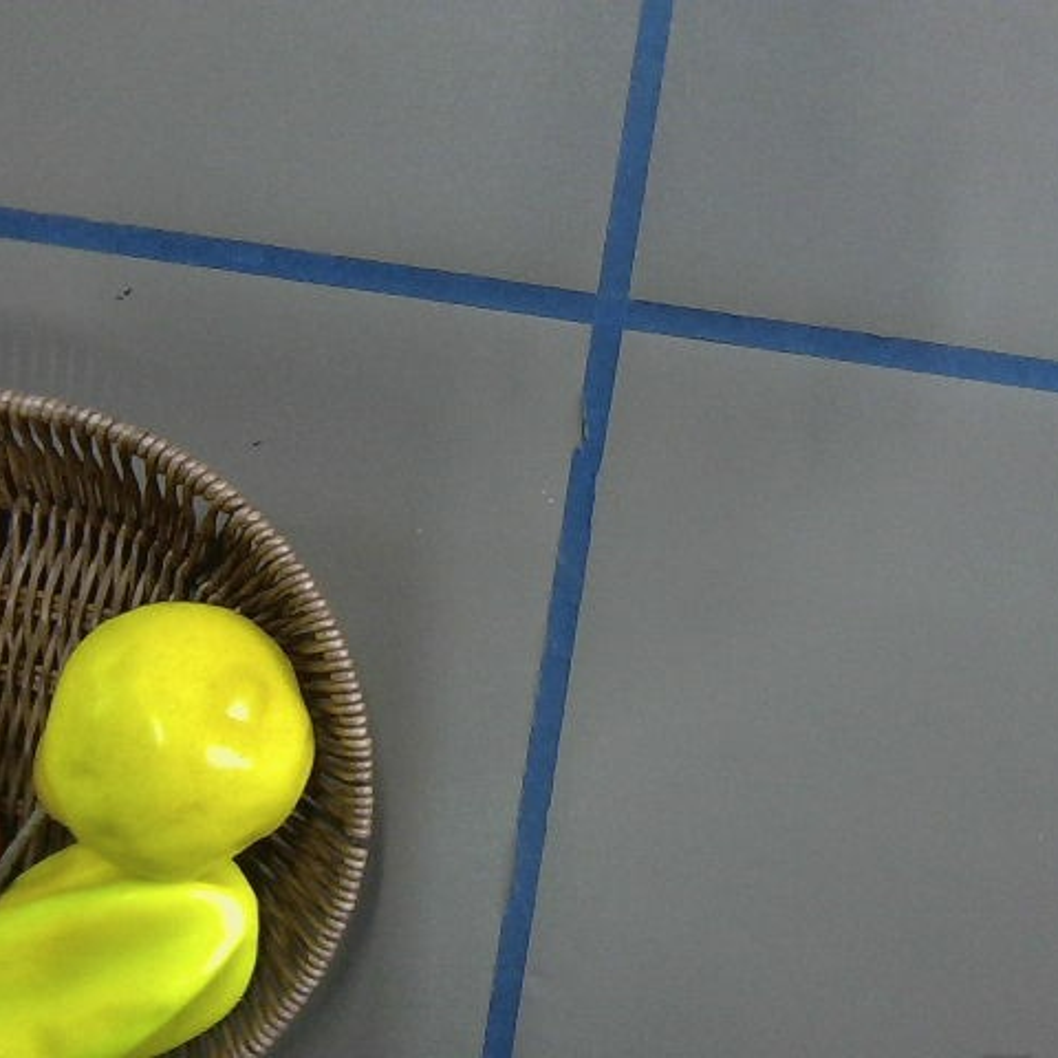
If the left and right halves of the photo were swapped, would the part of the round wicker basket near 18,519 end up in the right half?
yes

Sliding the camera sideways to centre the round wicker basket near 18,519, which way should it move, left or right?
left

